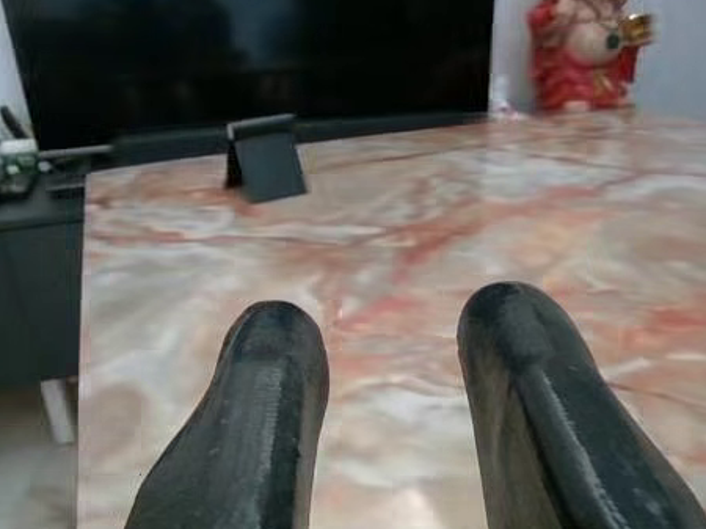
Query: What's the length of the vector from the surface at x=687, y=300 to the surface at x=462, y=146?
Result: Close to 48.4 cm.
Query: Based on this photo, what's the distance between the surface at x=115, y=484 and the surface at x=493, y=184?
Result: 50.9 cm or so.
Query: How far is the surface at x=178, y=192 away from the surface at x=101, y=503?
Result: approx 48.7 cm
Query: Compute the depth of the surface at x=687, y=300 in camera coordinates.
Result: Roughly 42.1 cm from the viewpoint.
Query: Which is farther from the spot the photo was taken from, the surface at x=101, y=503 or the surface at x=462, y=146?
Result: The surface at x=462, y=146 is further away.
